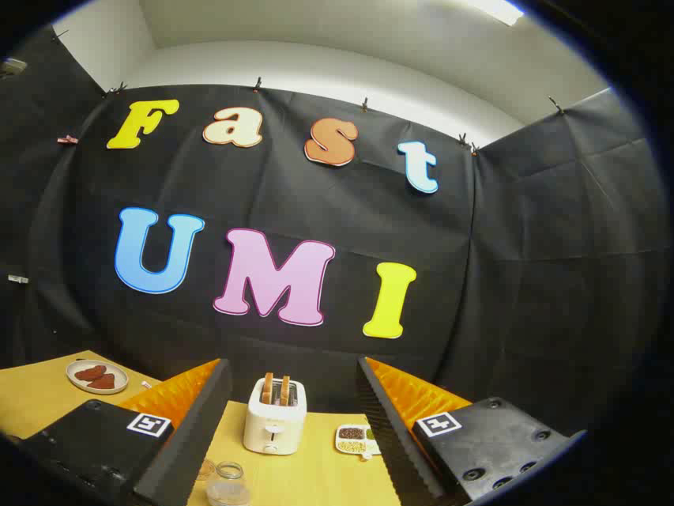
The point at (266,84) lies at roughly 0.98 meters from the camera.
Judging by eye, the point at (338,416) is 0.64 meters from the camera.
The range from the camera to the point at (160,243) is 0.71 meters.
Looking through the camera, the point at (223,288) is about 0.73 meters away.
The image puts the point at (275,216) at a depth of 0.80 meters.
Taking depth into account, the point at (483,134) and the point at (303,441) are 1.80 meters apart.
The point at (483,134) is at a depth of 1.21 meters.
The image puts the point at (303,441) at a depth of 0.48 meters.
